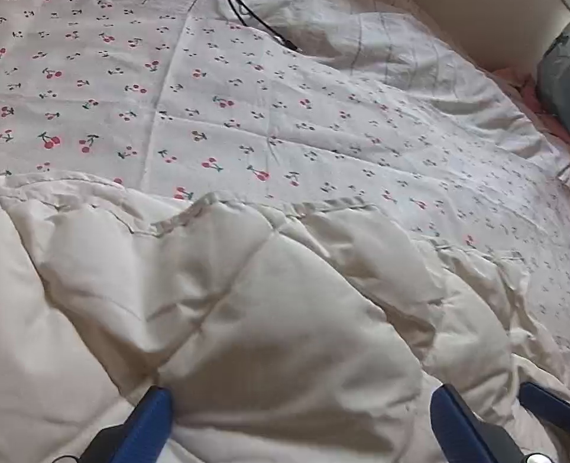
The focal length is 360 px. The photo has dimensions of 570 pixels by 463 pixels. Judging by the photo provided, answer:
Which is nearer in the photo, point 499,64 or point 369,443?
point 369,443

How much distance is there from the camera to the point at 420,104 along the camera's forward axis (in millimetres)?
468

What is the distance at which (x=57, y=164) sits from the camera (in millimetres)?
183

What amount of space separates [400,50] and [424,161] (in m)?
0.234

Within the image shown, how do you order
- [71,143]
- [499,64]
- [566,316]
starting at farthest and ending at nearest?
[499,64]
[566,316]
[71,143]

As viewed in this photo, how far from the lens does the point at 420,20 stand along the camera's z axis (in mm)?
656

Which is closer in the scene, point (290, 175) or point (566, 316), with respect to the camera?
point (290, 175)

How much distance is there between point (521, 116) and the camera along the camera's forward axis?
0.637 metres

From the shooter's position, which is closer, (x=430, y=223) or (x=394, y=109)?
(x=430, y=223)

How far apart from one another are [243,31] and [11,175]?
0.307 meters

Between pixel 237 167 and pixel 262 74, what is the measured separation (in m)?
0.142

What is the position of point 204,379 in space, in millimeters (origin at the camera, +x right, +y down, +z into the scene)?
(-24, 43, 99)

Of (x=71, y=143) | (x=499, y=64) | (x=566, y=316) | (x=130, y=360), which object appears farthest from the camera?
(x=499, y=64)

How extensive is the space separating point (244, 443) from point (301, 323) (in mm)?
41

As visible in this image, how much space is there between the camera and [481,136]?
0.534 metres

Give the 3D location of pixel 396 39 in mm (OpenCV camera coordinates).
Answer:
(166, -306, 494)

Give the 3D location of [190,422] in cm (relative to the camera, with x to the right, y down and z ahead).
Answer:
(-3.0, 5.7, 9.7)

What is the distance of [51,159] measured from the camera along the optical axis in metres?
0.183

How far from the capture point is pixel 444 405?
0.091 meters

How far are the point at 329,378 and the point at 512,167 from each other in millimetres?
580

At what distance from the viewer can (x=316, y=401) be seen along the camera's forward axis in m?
0.100

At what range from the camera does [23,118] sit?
0.622 ft

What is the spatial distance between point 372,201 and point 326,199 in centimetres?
4.7
